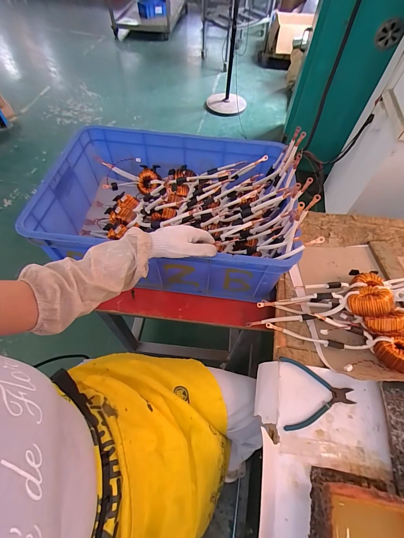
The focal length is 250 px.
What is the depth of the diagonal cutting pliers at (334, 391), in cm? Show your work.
Edge pixels: (279, 358), (355, 402)
True span parallel to the image plane ≈ 16.8 cm
Apparent span = √((355 - 279)² + (402 - 358)²) = 88 px
Distance from the camera = focal length × true span / apparent span = 250 × 16.8 / 88 = 47.7 cm
